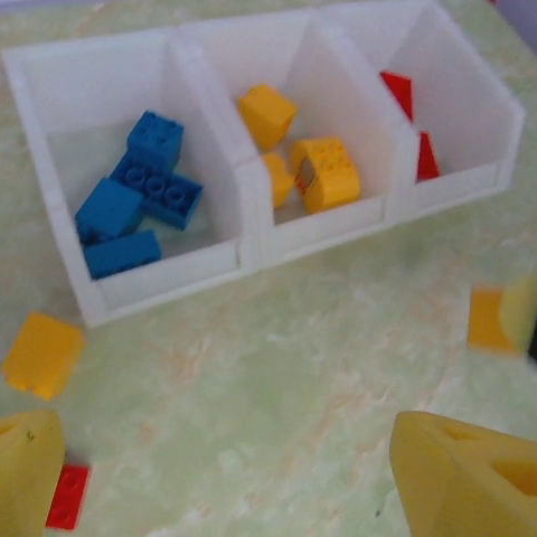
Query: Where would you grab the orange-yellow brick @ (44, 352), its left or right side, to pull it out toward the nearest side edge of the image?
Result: left
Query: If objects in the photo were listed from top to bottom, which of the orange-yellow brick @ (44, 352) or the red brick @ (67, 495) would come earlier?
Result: the orange-yellow brick
